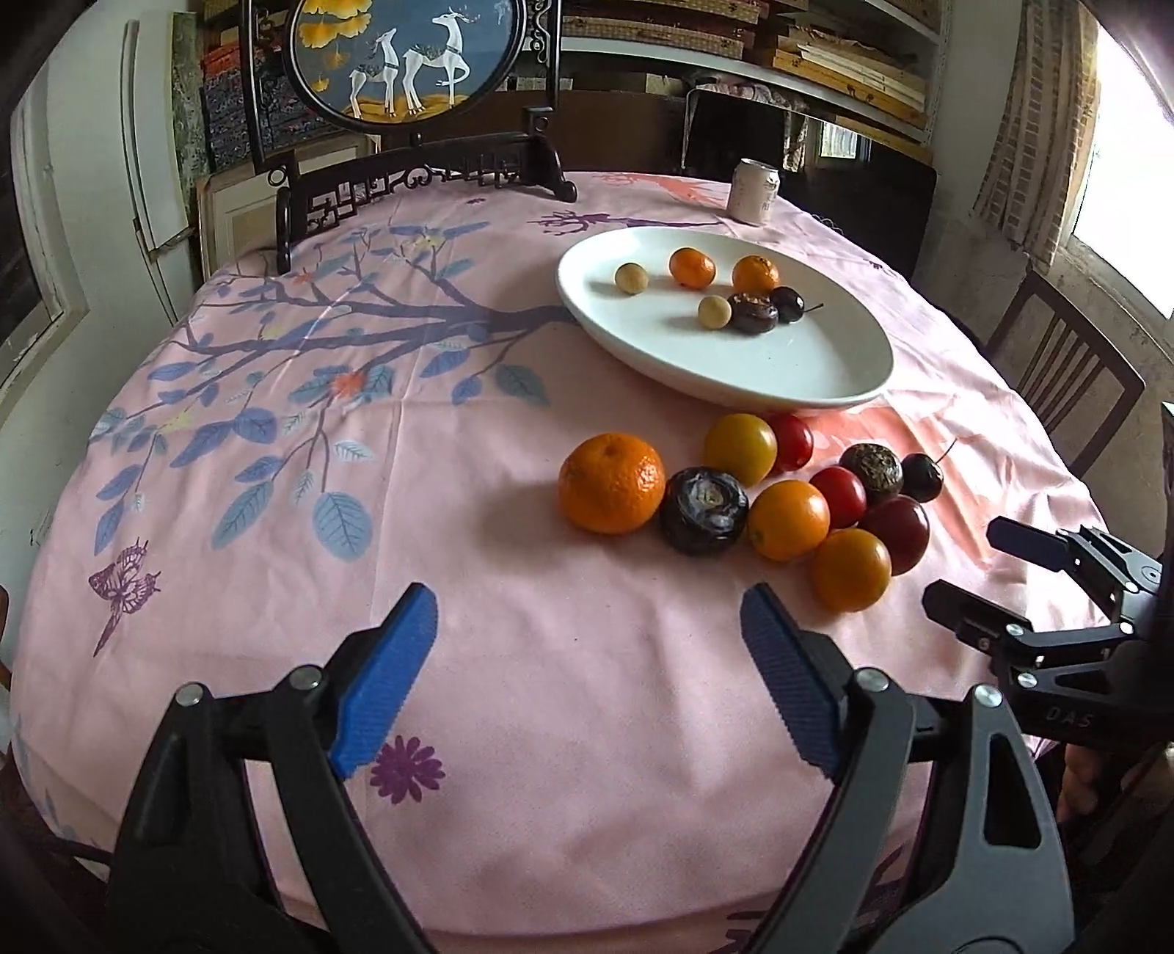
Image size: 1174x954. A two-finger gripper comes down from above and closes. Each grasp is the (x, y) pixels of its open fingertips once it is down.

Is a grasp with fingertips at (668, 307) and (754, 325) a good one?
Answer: No

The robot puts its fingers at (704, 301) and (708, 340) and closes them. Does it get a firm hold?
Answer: Yes

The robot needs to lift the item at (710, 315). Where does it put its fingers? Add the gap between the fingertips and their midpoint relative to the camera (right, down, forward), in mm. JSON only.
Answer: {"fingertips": [[679, 301], [744, 342]], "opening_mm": 62, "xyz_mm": [87, -102, 298]}

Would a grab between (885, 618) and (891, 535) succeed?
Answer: No

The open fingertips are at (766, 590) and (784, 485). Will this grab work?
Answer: Yes

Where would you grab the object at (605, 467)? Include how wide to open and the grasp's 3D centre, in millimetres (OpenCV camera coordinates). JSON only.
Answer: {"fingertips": [[706, 457], [728, 589]], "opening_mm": 71, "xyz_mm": [57, 23, 193]}

